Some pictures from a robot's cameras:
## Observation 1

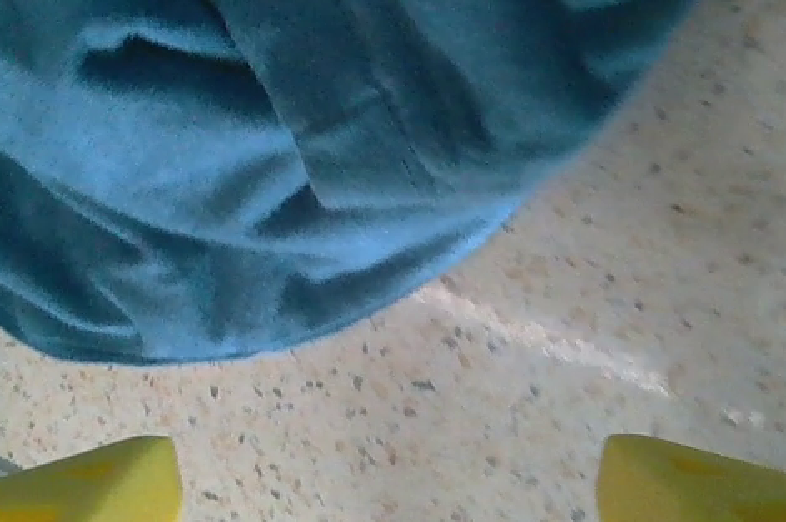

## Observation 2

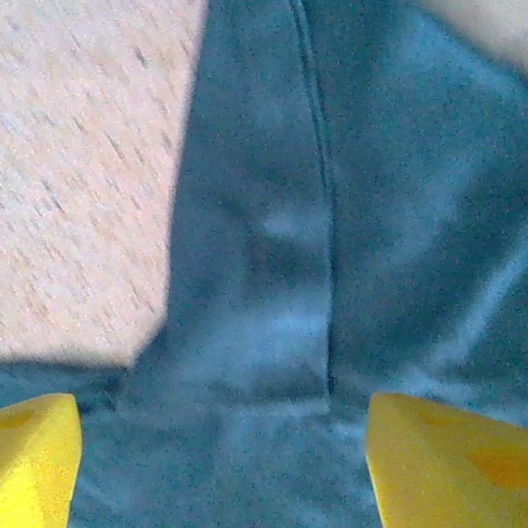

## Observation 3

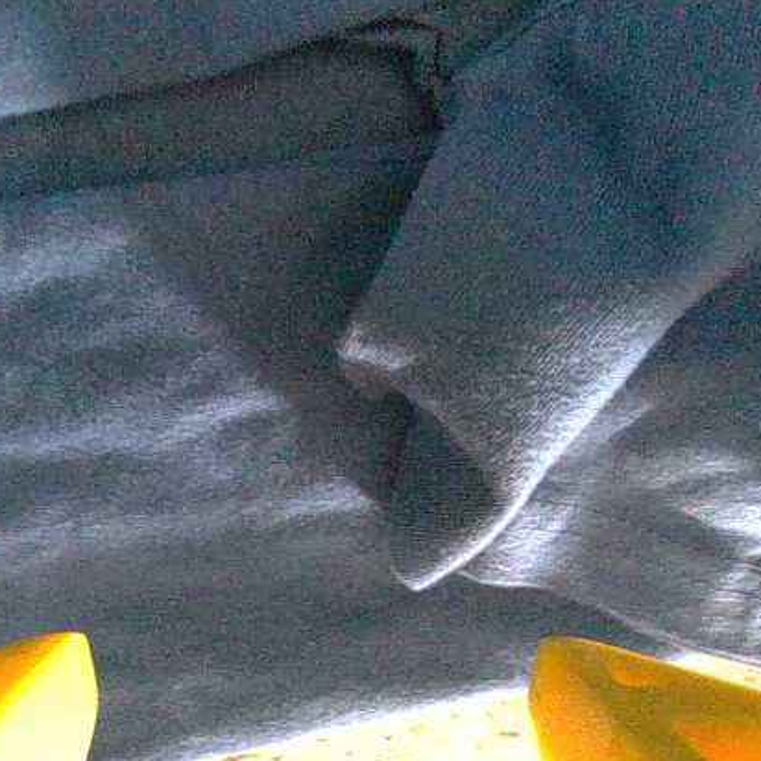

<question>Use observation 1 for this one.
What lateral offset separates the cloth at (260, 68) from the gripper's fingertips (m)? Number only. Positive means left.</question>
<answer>0.02</answer>
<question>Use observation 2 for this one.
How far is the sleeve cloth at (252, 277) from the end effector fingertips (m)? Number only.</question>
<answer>0.09</answer>
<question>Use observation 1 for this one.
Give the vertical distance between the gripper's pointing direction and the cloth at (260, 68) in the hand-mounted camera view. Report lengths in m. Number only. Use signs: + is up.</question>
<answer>0.05</answer>
